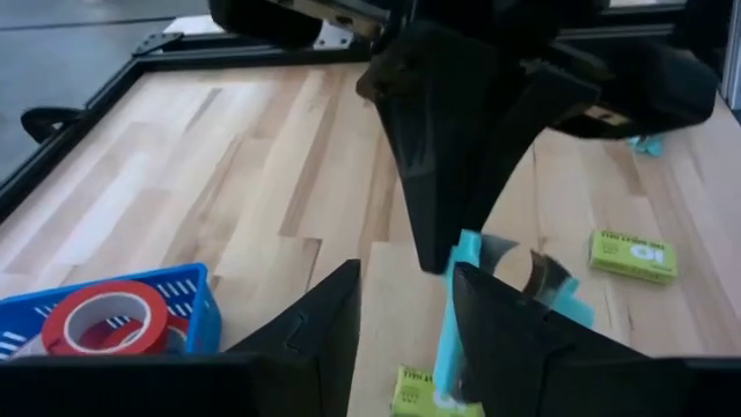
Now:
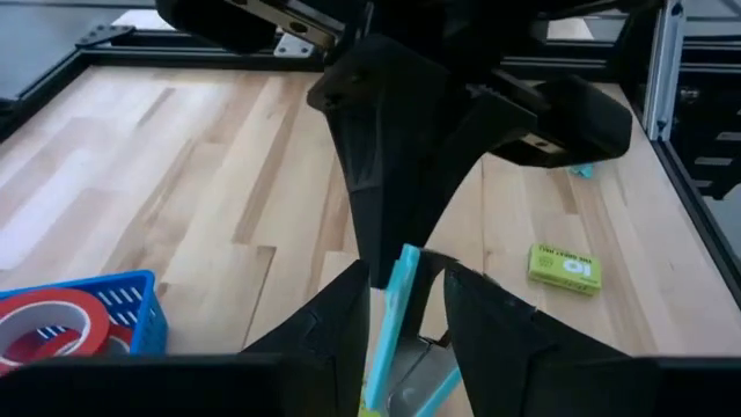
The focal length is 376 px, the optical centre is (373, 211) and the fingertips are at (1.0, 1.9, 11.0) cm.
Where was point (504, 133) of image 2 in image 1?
[562, 111]
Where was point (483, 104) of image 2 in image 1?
[538, 83]
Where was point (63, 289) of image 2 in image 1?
[126, 281]
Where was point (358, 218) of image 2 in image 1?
[412, 205]
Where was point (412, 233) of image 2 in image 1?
[467, 219]
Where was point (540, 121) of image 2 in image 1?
[603, 93]
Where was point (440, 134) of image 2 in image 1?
[494, 116]
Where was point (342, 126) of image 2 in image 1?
[392, 114]
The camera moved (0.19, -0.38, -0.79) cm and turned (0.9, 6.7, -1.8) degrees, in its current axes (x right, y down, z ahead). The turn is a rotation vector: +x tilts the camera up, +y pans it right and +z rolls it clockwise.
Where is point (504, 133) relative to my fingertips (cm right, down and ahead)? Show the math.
In image 1: (562, 111)
Lens distortion: small
With the camera's turn undone = (562, 111) rotated by (-0.9, -6.7, 1.8) degrees = (512, 127)
Disparity in x = 512 - 504 = 8 px, too small to triangulate
Estimated depth ~ 13.5 cm
Right of the camera = (x - centre x) * depth / focal length = (504 - 373) * 13.5 / 376 = 4.7 cm
Down from the camera = (y - centre y) * depth / focal length = (133 - 211) * 13.5 / 376 = -2.8 cm
From the fingertips = (right, down, depth) - fingertips = (4.7, -2.8, 13.5) - (1.0, 1.9, 11.0) = (3.7, -4.7, 2.5) cm
Between the fingers? no
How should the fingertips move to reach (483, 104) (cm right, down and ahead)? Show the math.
In image 1: (538, 83)
Lens distortion: small
With the camera's turn undone = (538, 83) rotated by (-0.9, -6.7, 1.8) degrees = (491, 99)
Disparity in x = 491 - 483 = 8 px, too small to triangulate
Estimated depth ~ 12.7 cm
Right of the camera = (x - centre x) * depth / focal length = (483 - 373) * 12.7 / 376 = 3.7 cm
Down from the camera = (y - centre y) * depth / focal length = (104 - 211) * 12.7 / 376 = -3.6 cm
From the fingertips = (right, down, depth) - fingertips = (3.7, -3.6, 12.7) - (1.0, 1.9, 11.0) = (2.7, -5.5, 1.7) cm
Between the fingers? no
